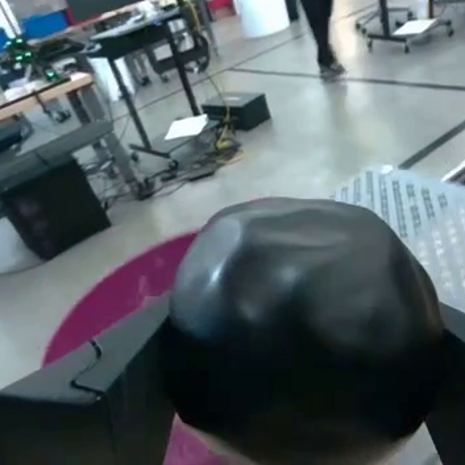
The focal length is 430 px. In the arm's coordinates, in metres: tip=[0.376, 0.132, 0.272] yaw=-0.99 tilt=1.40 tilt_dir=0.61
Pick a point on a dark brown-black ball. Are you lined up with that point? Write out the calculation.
Dark brown-black ball: at (297, 322)
Going straight down, the gripper lands at: (293, 306)
Offset right in the picture ≈ 0.001 m
Offset up in the picture ≈ -0.032 m
Picture right, in the arm's axes = (cos(yaw), sin(yaw)) = (cos(-0.99), sin(-0.99)) = (0.549, -0.836)
Picture up, in the arm's axes = (-sin(yaw), cos(yaw)) = (0.836, 0.549)
Move = offset right × picture right + offset up × picture up = 0.001 × (0.549, -0.836) + (-0.032) × (0.836, 0.549) = (-0.026, -0.018) m
Goal = tip + move = (0.376, 0.132) + (-0.026, -0.018) = (0.350, 0.114) m
Distance to move = √((-0.026)² + (-0.018)²) = 0.032 m
Lined up (within 0.02 m)? 0.032 ≥ 0.02, so no
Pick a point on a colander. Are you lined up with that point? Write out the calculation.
Colander: at (112, 307)
Going straight down, the gripper lands at: (293, 306)
Offset right in the picture ≈ -0.112 m
Offset up in the picture ≈ 0.114 m
Picture right, in the arm's axes = (cos(yaw), sin(yaw)) = (cos(-0.99), sin(-0.99)) = (0.549, -0.836)
Picture up, in the arm's axes = (-sin(yaw), cos(yaw)) = (0.836, 0.549)
Move = offset right × picture right + offset up × picture up = -0.112 × (0.549, -0.836) + 0.114 × (0.836, 0.549) = (0.034, 0.156) m
Goal = tip + move = (0.376, 0.132) + (0.034, 0.156) = (0.410, 0.288) m
Distance to move = √(0.034² + 0.156²) = 0.160 m
Lined up (within 0.02 m)? 0.160 ≥ 0.02, so no
